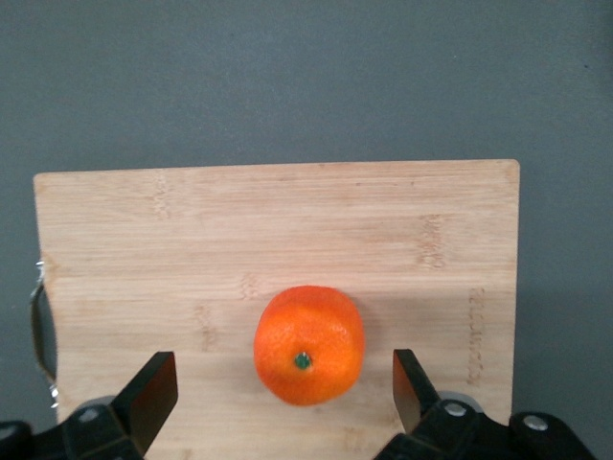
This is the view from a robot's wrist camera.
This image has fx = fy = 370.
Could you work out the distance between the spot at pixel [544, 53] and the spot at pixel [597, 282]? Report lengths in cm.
Estimated: 16.2 cm.
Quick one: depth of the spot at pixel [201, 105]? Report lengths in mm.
Approximately 262 mm.
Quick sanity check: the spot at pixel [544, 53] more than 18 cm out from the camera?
Yes
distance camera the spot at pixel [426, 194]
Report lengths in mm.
It's about 245 mm away.
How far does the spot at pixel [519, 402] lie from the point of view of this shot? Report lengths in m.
Approximately 0.269 m.
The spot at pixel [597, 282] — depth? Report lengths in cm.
Looks like 25.8 cm.
